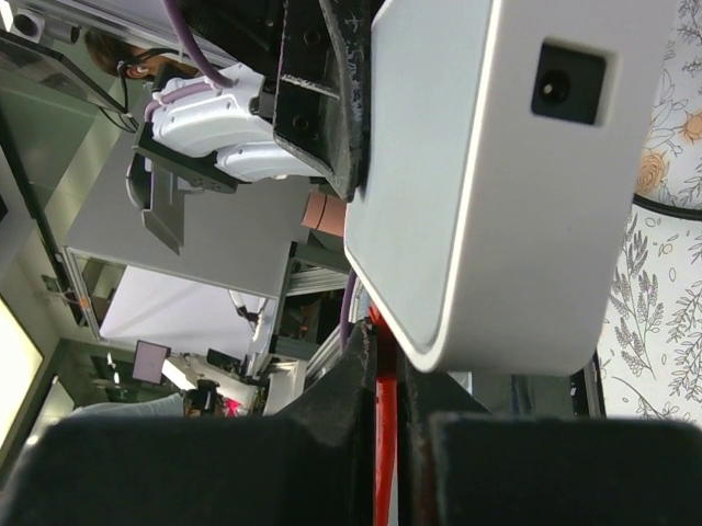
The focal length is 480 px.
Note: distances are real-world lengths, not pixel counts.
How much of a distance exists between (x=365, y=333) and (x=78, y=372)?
5.988 metres

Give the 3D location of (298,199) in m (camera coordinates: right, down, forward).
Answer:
(-0.264, -0.326, 2.497)

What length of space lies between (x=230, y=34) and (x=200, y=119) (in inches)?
7.23

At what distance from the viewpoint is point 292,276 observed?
243.7cm

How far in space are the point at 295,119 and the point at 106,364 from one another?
5892 millimetres

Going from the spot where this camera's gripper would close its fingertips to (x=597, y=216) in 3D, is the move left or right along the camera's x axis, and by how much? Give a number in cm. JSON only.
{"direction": "right", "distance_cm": 1.8}

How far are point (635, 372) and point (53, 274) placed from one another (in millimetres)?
5268

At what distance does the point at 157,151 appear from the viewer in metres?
0.486

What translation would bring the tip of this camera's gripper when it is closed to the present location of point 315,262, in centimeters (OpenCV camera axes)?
(-18.6, -2.2, 227.8)

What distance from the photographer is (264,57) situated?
26.6cm

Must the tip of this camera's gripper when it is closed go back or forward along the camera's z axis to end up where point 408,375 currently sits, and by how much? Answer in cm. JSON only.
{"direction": "back", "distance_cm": 5.4}

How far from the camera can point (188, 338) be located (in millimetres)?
3232

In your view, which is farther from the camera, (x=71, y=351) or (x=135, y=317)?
(x=71, y=351)

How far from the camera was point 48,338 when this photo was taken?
4918 millimetres

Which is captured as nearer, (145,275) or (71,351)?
(145,275)

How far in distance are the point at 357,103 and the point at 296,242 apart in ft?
7.613

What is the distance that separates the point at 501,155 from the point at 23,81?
3.656 metres

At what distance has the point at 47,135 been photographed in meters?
3.399

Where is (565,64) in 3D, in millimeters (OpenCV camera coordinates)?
(25, -23, 52)

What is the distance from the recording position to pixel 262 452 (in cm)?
3.3

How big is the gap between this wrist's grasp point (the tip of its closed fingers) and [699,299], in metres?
0.186

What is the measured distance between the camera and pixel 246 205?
2.403 meters

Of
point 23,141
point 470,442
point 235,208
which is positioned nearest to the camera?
point 470,442

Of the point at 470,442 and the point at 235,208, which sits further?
the point at 235,208

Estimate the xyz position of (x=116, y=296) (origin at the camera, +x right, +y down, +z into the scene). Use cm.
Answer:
(-154.2, 22.3, 326.9)

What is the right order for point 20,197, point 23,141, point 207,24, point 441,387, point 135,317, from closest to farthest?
point 441,387 → point 207,24 → point 135,317 → point 23,141 → point 20,197

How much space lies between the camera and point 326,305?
297.9 centimetres
